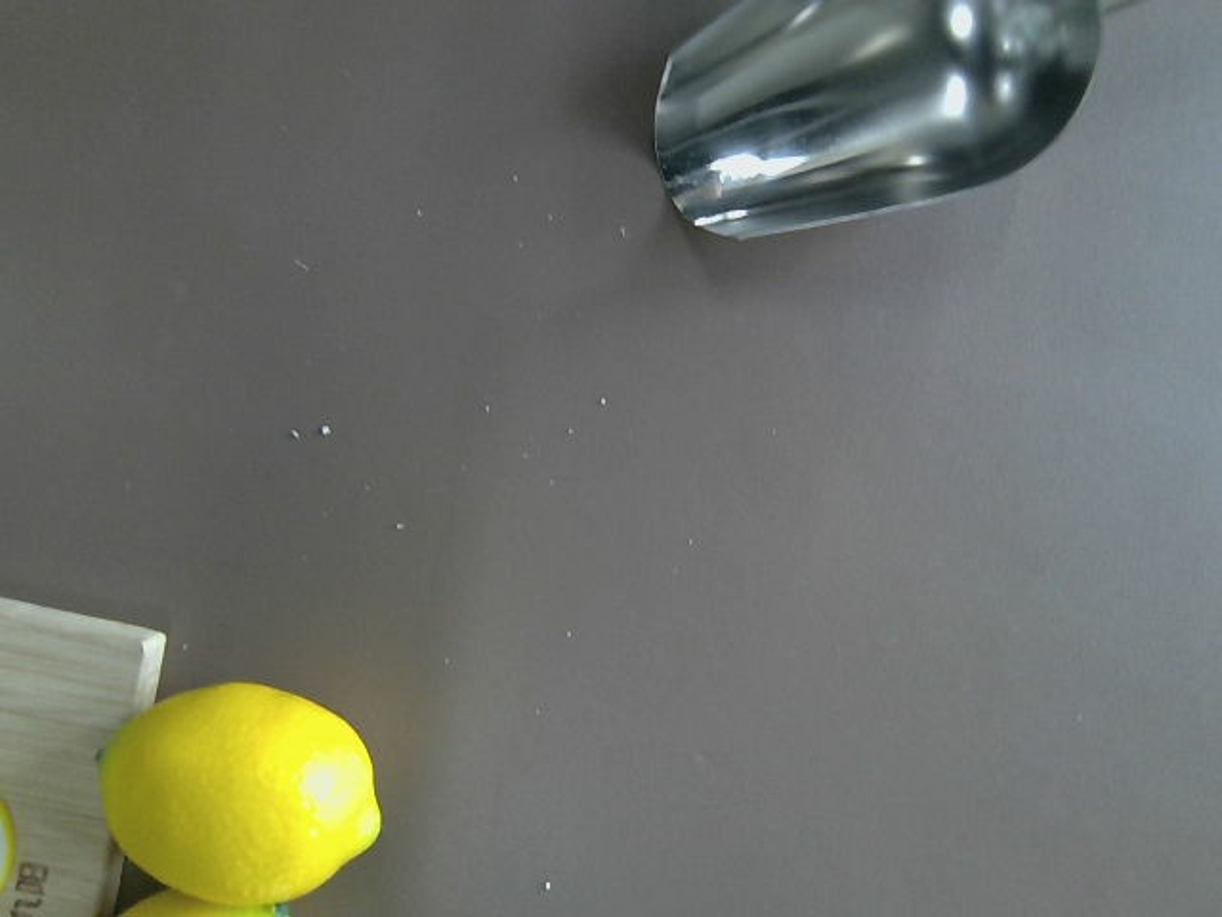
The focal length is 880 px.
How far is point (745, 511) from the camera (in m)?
0.338
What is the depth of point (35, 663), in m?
0.315
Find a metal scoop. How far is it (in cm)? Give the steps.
Pixel: (808, 113)
Edge pixels: (655, 119), (1068, 119)
Size in pixels = 1068 - 655 = 413 px
Physical size: about 13.9 cm
Depth = focal length * physical size / size in pixels = 880 * 13.9 / 413 = 29.6 cm
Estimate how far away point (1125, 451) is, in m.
0.344
